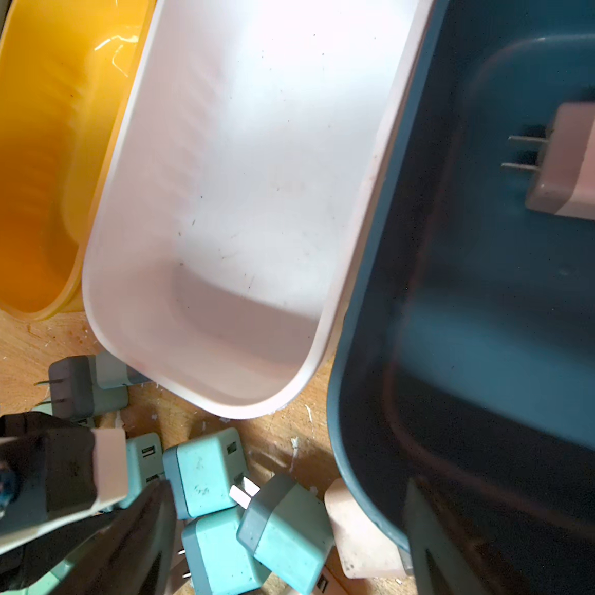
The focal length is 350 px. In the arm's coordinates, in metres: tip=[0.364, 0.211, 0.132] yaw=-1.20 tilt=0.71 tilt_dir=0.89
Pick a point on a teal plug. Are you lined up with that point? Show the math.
Teal plug: at (284, 530)
Where the gripper would land if it went straight down: (340, 451)
Gap right in the picture ≈ -0.037 m
Gap up in the picture ≈ -0.046 m
Picture right, in the arm's axes = (cos(yaw), sin(yaw)) = (cos(-1.20), sin(-1.20)) = (0.362, -0.932)
Picture up, in the arm's axes = (-sin(yaw), cos(yaw)) = (0.932, 0.362)
Move = gap right × picture right + gap up × picture up = -0.037 × (0.362, -0.932) + (-0.046) × (0.932, 0.362) = (-0.056, 0.018) m
Goal = tip + move = (0.364, 0.211) + (-0.056, 0.018) = (0.308, 0.229) m
Length of the move = √((-0.056)² + 0.018²) = 0.059 m
Lined up (within 0.02 m)? 0.059 ≥ 0.02, so no
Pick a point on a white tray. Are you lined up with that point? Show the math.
White tray: at (223, 255)
Where the gripper would land if it went straight down: (340, 451)
Gap right in the picture ≈ -0.102 m
Gap up in the picture ≈ 0.101 m
Picture right, in the arm's axes = (cos(yaw), sin(yaw)) = (cos(-1.20), sin(-1.20)) = (0.362, -0.932)
Picture up, in the arm's axes = (-sin(yaw), cos(yaw)) = (0.932, 0.362)
Move = gap right × picture right + gap up × picture up = -0.102 × (0.362, -0.932) + 0.101 × (0.932, 0.362) = (0.057, 0.132) m
Goal = tip + move = (0.364, 0.211) + (0.057, 0.132) = (0.421, 0.343) m
Length of the move = √(0.057² + 0.132²) = 0.144 m
Lined up (within 0.02 m)? 0.144 ≥ 0.02, so no
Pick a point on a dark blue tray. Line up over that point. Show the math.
Dark blue tray: at (565, 360)
Where the gripper would land if it went straight down: (340, 451)
Gap right in the picture ≈ 0.095 m
Gap up in the picture ≈ 0.034 m
Picture right, in the arm's axes = (cos(yaw), sin(yaw)) = (cos(-1.20), sin(-1.20)) = (0.362, -0.932)
Picture up, in the arm's axes = (-sin(yaw), cos(yaw)) = (0.932, 0.362)
Move = gap right × picture right + gap up × picture up = 0.095 × (0.362, -0.932) + 0.034 × (0.932, 0.362) = (0.066, -0.076) m
Goal = tip + move = (0.364, 0.211) + (0.066, -0.076) = (0.430, 0.135) m
Length of the move = √(0.066² + (-0.076)²) = 0.101 m
Lined up already (within 0.02 m)? 0.101 ≥ 0.02, so no
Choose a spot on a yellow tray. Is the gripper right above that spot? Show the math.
Yellow tray: at (72, 43)
Where the gripper would land if it went straight down: (340, 451)
Gap right in the picture ≈ -0.254 m
Gap up in the picture ≈ 0.292 m
Picture right, in the arm's axes = (cos(yaw), sin(yaw)) = (cos(-1.20), sin(-1.20)) = (0.362, -0.932)
Picture up, in the arm's axes = (-sin(yaw), cos(yaw)) = (0.932, 0.362)
Move = gap right × picture right + gap up × picture up = -0.254 × (0.362, -0.932) + 0.292 × (0.932, 0.362) = (0.180, 0.342) m
Goal = tip + move = (0.364, 0.211) + (0.180, 0.342) = (0.544, 0.553) m
Length of the move = √(0.180² + 0.342²) = 0.386 m
Lined up (within 0.02 m)? 0.386 ≥ 0.02, so no
